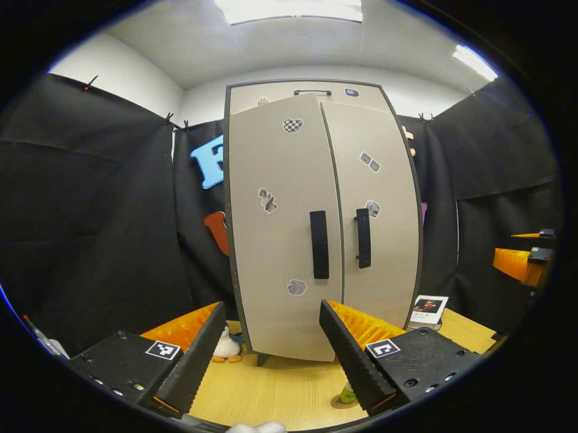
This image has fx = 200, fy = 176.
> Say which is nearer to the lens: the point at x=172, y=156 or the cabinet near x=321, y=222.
the cabinet near x=321, y=222
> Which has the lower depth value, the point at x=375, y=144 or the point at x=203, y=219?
the point at x=375, y=144
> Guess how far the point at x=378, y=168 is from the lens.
42.0 cm
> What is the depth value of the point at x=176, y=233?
95.9 cm
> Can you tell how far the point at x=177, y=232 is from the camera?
98.2 cm
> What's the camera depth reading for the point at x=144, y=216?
74.3 cm
